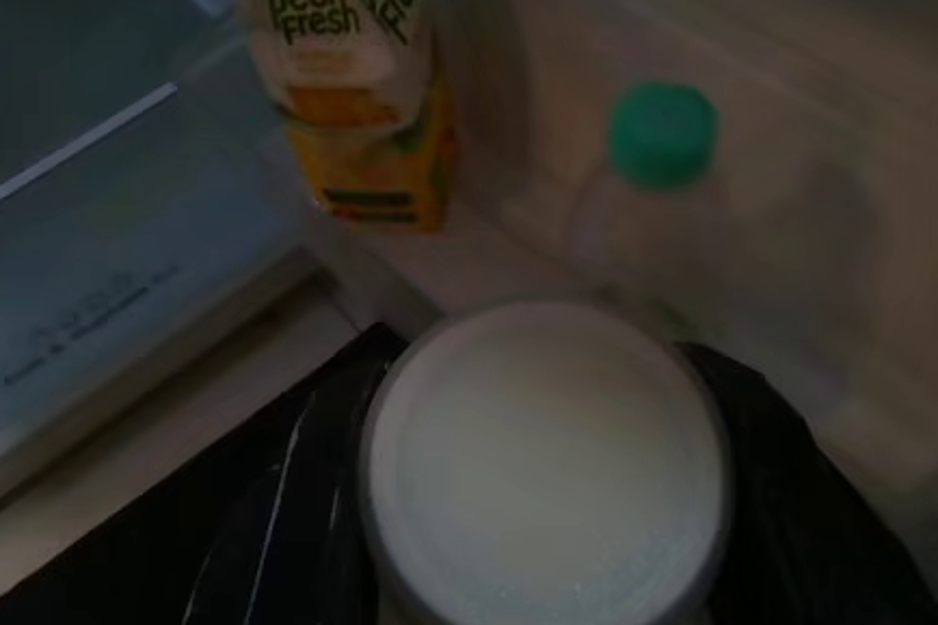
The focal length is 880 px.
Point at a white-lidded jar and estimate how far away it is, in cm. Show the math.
Pixel: (541, 502)
Edges: (362, 519), (731, 519)
Span in pixels = 731 − 362 = 369 px
True span ≈ 3.2 cm
Depth = focal length × true span / span in pixels = 880 × 3.2 / 369 = 7.6 cm
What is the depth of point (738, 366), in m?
0.094
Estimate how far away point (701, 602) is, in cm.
7.3
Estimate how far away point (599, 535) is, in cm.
7.6
